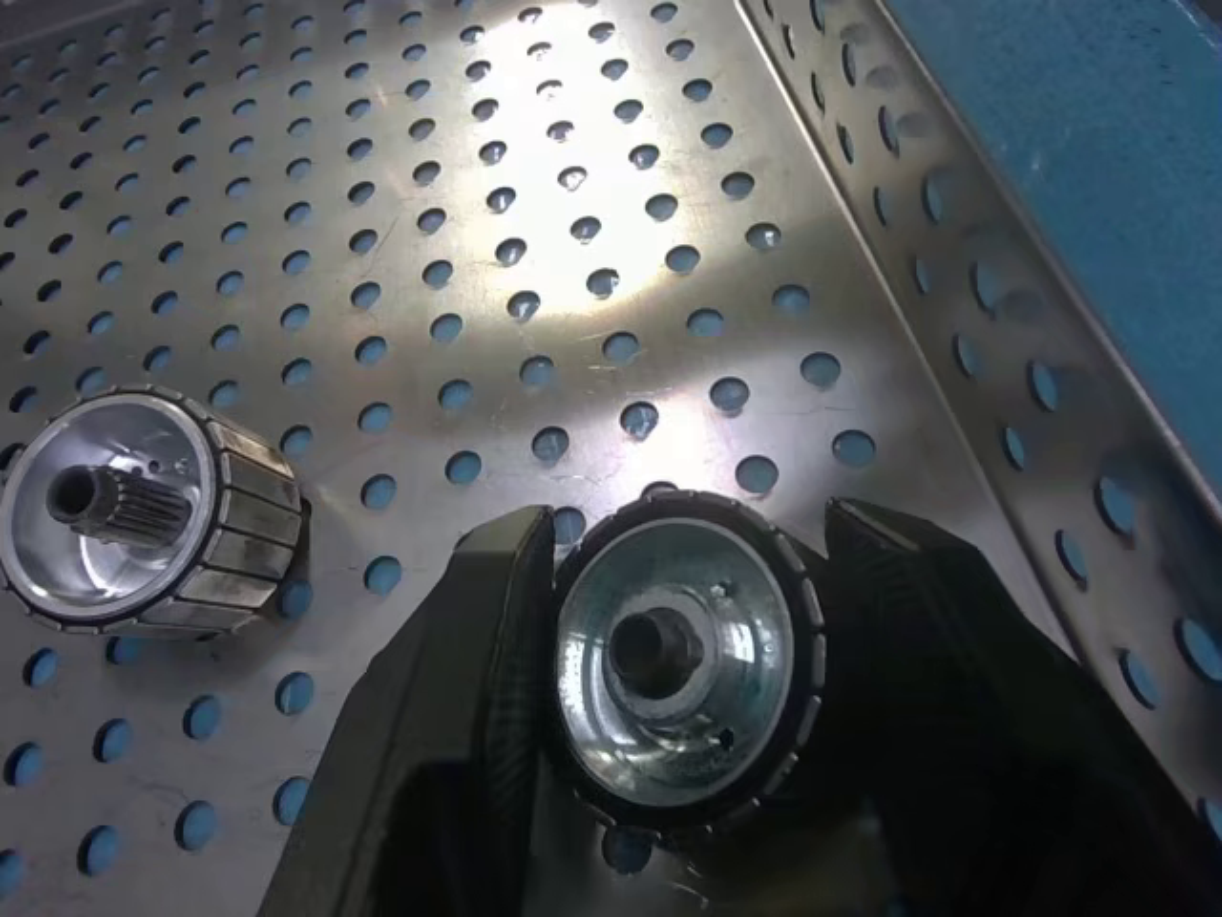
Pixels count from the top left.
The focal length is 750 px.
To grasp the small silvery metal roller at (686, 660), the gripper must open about 3 cm.
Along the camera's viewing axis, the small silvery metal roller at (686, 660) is 9 cm out.
